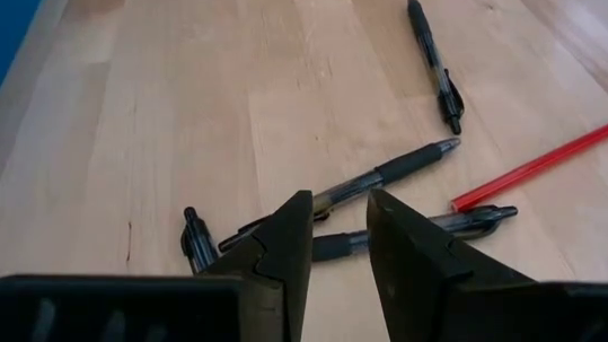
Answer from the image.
Placing a thin print of this photo face up on a lightbox and looking down, which side would the red pencil located at x=521, y=173 appear on: right or left?
right

Which side should I shove the red pencil located at x=521, y=173 from, left or right, so it slides out of the frame across the closer side edge?
left

To push the black pen located at x=474, y=224 out of the shot without it ever being centred, should the camera turn right or left?
left

